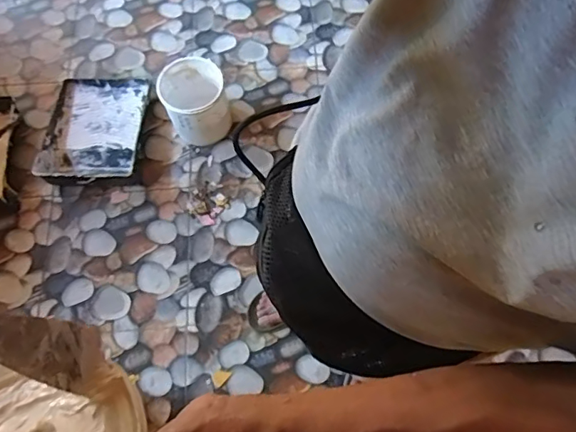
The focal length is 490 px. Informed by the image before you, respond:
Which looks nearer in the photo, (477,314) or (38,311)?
(477,314)

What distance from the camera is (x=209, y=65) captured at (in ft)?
4.721

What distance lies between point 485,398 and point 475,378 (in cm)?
1.5

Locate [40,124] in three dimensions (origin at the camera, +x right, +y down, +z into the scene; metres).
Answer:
(-0.792, -0.293, 1.610)

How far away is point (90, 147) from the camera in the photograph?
1536 millimetres

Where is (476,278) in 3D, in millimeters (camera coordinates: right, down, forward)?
(108, 36, 279)

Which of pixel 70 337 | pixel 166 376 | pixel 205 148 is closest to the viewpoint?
pixel 70 337

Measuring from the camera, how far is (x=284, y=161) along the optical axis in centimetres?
44.9

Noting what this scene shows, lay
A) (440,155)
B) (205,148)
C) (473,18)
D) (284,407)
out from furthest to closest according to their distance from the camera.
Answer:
(205,148)
(284,407)
(440,155)
(473,18)

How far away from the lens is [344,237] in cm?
34.4

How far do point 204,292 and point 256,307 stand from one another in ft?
0.516

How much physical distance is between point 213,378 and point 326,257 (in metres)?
1.030

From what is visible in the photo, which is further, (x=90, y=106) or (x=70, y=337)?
(x=90, y=106)

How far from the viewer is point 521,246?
0.254 meters

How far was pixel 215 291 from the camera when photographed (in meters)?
1.372

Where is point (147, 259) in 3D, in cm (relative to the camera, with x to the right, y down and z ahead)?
(-39.8, 12.5, 142.2)

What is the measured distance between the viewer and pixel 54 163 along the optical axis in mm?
1488

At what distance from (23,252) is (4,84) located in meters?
0.597

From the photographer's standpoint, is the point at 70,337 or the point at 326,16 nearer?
the point at 70,337

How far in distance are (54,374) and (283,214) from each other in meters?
0.202

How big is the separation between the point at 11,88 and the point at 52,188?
1.387 ft

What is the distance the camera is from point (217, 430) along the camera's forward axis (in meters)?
0.298

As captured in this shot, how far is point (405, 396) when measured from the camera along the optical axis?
313mm
